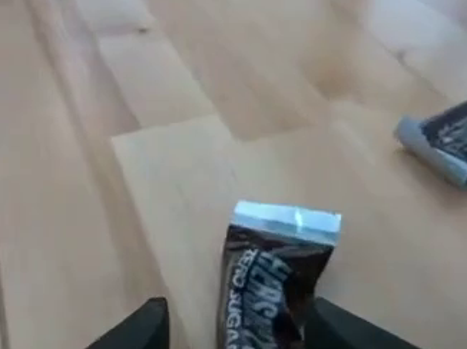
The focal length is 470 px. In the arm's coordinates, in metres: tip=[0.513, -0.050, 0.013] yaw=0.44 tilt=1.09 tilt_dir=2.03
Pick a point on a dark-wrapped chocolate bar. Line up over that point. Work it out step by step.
Dark-wrapped chocolate bar: pixel (262, 315)
Where the gripper would land: (239, 316)
Offset right in the image ≈ 0.005 m
Offset up in the image ≈ 0.000 m
Image right, in the arm's axes = (cos(yaw), sin(yaw)) = (cos(0.44), sin(0.44)) = (0.905, 0.426)
Image up, in the arm's axes = (-sin(yaw), cos(yaw)) = (-0.426, 0.905)
Move = offset right × image right + offset up × image up = 0.005 × (0.905, 0.426) + 0.000 × (-0.426, 0.905) = (0.005, 0.002) m
New position = tip + move = (0.513, -0.050) + (0.005, 0.002) = (0.518, -0.048) m
Length of the move = √(0.005² + 0.002²) = 0.005 m
Lined up before the move (within 0.02 m)? 0.005 < 0.02, so yes
